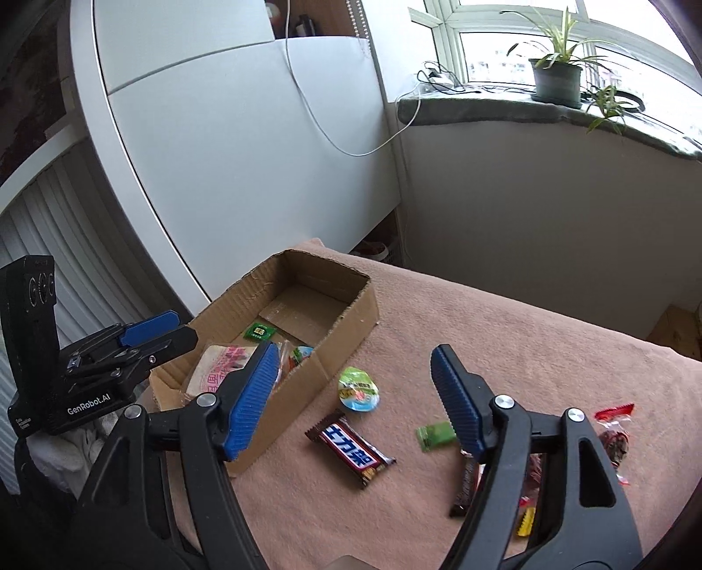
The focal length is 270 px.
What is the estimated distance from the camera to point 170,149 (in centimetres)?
27.9

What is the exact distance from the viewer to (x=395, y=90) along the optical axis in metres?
0.622

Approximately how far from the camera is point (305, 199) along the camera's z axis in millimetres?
510

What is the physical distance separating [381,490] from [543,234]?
2.210 feet

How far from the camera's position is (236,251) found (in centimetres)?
41.9

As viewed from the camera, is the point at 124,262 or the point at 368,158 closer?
the point at 124,262

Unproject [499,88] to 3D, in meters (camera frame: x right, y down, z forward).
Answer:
(0.557, -0.717, 0.726)

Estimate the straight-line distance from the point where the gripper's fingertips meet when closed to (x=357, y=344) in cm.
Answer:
16.2

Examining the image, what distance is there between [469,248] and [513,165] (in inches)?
11.43

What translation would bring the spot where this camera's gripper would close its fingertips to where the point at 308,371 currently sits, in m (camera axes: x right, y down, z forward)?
(-0.040, 0.047, 0.097)

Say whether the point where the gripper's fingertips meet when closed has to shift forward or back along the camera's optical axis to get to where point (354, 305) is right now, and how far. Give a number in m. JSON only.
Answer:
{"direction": "forward", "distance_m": 0.127}

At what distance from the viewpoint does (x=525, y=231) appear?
1.951 feet

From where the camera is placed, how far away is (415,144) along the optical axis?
65.0cm

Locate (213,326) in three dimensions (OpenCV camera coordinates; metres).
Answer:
(-0.180, 0.065, 0.314)

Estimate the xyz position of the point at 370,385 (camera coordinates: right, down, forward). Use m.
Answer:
(0.018, 0.105, 0.246)

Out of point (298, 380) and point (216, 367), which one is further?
point (216, 367)

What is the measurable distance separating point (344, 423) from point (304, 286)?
8.58 inches

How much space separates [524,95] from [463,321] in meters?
0.707

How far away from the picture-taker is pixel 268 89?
1.200 ft

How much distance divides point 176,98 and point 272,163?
209 millimetres

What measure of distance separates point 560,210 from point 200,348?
2.520ft

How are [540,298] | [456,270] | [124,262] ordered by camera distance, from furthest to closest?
1. [456,270]
2. [540,298]
3. [124,262]

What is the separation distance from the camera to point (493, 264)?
0.720 m

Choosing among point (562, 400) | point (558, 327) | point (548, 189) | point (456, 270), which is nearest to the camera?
point (562, 400)

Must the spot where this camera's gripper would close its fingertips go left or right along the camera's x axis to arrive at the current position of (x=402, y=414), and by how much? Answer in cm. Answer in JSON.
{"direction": "right", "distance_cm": 4.4}

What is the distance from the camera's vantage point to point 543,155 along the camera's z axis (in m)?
0.452

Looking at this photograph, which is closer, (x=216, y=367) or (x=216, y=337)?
(x=216, y=367)
